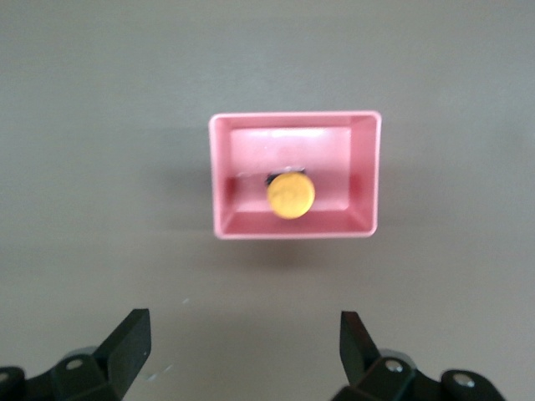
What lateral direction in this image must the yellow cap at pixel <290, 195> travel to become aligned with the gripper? left
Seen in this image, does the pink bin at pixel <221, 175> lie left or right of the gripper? left
